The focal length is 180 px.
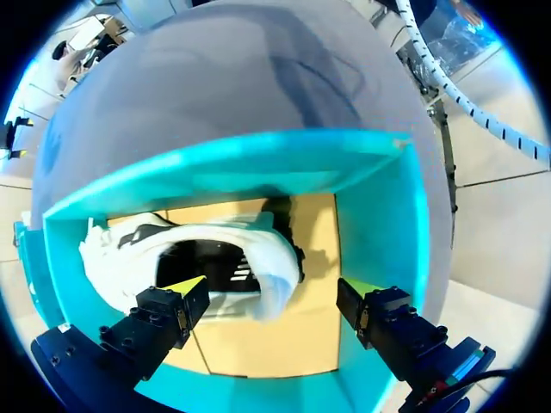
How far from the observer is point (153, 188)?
10.3 centimetres

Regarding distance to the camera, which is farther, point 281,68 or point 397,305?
point 281,68

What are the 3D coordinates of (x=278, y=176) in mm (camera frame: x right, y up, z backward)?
(3, 22, -120)

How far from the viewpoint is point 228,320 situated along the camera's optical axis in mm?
115

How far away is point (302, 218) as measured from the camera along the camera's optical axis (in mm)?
207

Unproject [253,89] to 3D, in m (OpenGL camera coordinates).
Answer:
(-0.030, 0.173, -0.218)

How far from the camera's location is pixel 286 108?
0.216 meters

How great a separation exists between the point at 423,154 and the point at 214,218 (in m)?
0.327

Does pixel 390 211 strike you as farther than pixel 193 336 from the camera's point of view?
No

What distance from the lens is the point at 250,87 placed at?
0.717ft

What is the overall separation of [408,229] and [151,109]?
36.4 cm

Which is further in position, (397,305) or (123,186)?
(123,186)

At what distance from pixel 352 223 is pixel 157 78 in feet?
1.333

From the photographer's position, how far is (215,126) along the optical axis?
217 millimetres

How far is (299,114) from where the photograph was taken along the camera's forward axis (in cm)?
21.6

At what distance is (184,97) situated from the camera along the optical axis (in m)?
0.221

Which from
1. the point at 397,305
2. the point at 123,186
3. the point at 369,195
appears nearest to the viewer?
the point at 397,305

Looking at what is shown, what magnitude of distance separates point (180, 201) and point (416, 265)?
198mm

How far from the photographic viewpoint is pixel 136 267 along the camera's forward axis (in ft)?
0.344

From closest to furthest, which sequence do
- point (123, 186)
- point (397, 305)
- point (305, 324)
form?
point (397, 305)
point (123, 186)
point (305, 324)

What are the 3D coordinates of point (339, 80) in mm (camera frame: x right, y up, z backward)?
(102, 203, -217)

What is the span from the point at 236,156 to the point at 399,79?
372 millimetres

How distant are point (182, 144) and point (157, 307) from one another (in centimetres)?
22.1
